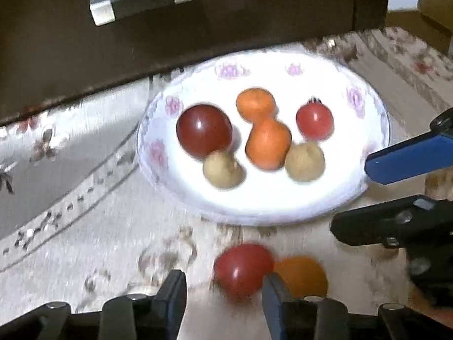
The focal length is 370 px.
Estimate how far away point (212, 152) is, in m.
0.24
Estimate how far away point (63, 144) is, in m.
0.31
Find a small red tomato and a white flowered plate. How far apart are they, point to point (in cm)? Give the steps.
Small red tomato: at (314, 119), depth ≈ 25.8 cm
White flowered plate: at (367, 108), depth ≈ 25.9 cm
Offset across the image ≈ 4.5 cm
Depth offset = 25.9 − 25.8 = 0.1 cm
Straight-line distance = √(offset across the image² + depth offset²) = √(4.5² + 0.1²) = 4.5 cm
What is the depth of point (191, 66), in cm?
36.1
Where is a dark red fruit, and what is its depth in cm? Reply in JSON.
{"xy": [204, 129], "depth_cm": 24.8}
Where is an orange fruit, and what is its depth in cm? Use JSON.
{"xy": [299, 275], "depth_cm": 17.7}
